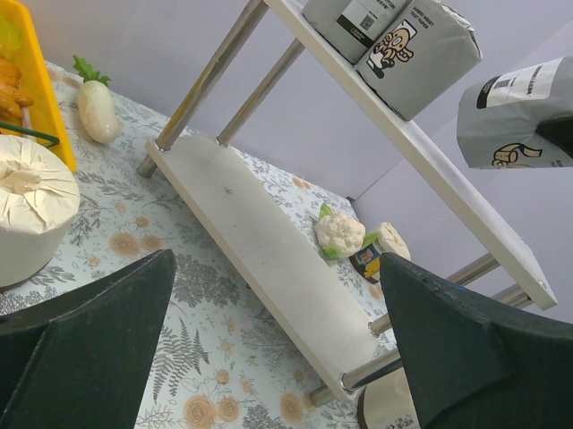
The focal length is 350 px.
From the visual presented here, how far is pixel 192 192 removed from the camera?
543 mm

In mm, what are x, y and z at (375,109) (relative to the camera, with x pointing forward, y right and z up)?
(381, 105, 118)

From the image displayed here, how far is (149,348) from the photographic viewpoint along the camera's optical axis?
124 mm

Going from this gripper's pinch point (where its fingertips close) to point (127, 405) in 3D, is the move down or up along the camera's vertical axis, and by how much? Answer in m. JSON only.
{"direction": "down", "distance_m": 0.040}

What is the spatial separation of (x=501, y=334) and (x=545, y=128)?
36.1 cm

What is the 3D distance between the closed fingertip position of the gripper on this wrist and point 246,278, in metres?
0.377

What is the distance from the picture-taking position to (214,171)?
0.618 m

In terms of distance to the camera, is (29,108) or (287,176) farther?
(287,176)

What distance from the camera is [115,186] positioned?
0.535 meters

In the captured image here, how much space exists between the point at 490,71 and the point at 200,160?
2.640 feet

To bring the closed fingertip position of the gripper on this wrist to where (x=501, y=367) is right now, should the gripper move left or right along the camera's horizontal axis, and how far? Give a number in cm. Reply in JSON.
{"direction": "right", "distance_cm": 4.5}

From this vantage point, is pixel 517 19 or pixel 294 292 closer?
pixel 294 292

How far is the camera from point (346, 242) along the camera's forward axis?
0.807m

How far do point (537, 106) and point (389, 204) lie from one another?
2.484 ft

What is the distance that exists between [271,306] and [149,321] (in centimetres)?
39.6

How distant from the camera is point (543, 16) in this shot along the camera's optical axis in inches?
32.63

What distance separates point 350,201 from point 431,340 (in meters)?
1.125

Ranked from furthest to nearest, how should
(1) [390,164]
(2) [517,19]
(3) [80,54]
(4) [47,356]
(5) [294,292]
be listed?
1. (1) [390,164]
2. (2) [517,19]
3. (3) [80,54]
4. (5) [294,292]
5. (4) [47,356]

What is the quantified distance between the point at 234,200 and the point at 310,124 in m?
0.403

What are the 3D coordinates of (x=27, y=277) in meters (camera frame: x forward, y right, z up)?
(0.356, -0.259, -0.061)

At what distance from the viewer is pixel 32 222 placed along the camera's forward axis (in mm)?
299

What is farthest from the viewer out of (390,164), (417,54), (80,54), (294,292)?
(390,164)

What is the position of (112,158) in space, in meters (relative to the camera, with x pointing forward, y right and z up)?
(0.569, -0.272, 0.096)

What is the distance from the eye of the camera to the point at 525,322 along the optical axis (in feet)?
0.247

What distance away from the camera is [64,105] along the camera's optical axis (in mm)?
573

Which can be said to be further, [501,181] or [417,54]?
[501,181]

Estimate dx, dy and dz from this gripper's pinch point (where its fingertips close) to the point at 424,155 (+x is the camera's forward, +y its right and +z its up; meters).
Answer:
(0.225, 0.157, 0.084)
